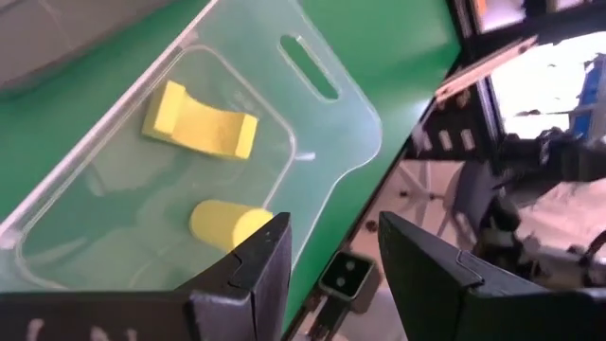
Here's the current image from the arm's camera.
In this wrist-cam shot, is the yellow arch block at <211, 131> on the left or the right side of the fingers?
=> left
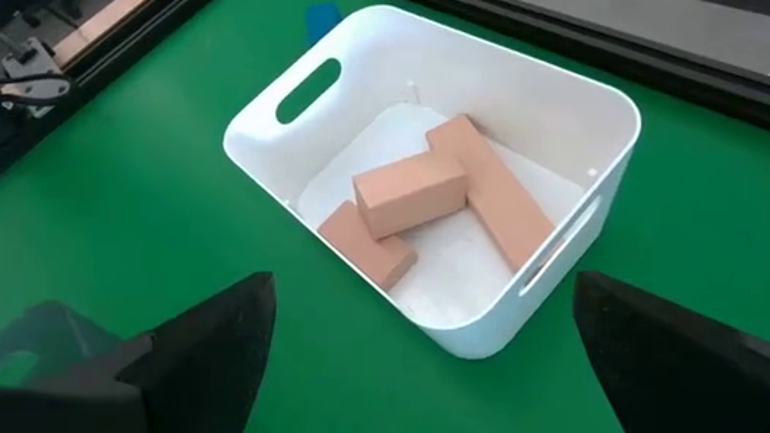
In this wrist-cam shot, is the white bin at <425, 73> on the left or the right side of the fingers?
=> right
